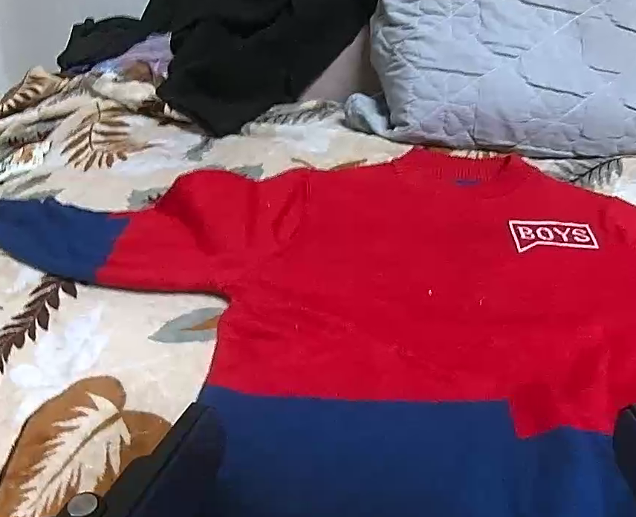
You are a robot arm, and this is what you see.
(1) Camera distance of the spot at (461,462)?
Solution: The camera is separated from the spot at (461,462) by 23.8 cm.
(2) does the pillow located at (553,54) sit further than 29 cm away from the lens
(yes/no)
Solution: Yes
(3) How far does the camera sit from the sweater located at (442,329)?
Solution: The sweater located at (442,329) is at a depth of 31.9 cm.
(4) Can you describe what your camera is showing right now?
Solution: A red and blue sweater is spread out on a leaf-patterned blanket, with dark clothes and a light grey quilted pillow behind it.
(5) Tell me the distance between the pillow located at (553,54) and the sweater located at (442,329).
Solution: Straight-line distance, the pillow located at (553,54) to the sweater located at (442,329): 38.6 cm.
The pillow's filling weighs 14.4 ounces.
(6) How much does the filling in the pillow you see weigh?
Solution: 14.4 ounces
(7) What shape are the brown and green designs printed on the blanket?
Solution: They are shaped like leaves.
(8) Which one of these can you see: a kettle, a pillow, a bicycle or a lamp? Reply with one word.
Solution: Pillow
